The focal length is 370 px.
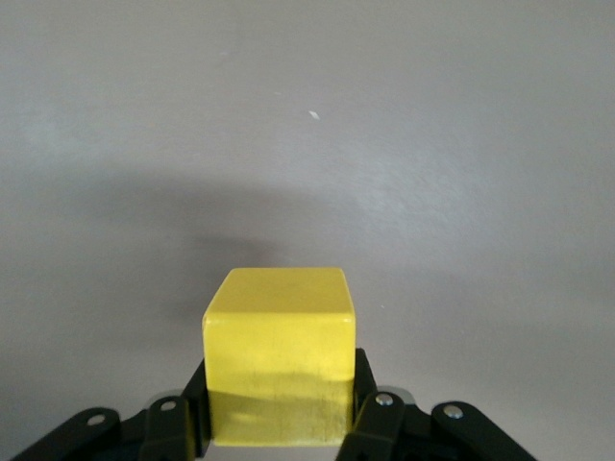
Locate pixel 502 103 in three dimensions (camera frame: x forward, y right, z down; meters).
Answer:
(0.267, 0.139, -0.093)

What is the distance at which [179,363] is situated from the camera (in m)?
0.283

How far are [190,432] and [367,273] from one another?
194mm

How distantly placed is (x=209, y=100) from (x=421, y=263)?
195mm

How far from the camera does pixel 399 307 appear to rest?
0.924 feet

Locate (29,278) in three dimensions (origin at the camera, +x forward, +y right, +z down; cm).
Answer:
(27.4, -20.9, 3.4)

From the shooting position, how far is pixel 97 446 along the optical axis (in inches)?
3.89

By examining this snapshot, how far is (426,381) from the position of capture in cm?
28.8

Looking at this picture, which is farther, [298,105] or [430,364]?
[430,364]

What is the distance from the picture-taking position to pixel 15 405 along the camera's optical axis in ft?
0.932

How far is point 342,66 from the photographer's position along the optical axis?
262 millimetres

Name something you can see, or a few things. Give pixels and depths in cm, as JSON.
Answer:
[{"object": "block", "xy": [279, 356], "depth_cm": 12.2}]

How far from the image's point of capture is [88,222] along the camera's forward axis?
271 millimetres

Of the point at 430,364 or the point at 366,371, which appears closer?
the point at 366,371

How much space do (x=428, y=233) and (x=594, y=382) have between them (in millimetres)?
181

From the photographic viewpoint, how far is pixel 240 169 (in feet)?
0.883

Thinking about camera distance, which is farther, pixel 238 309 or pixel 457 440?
pixel 238 309

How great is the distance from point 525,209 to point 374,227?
11.4 cm
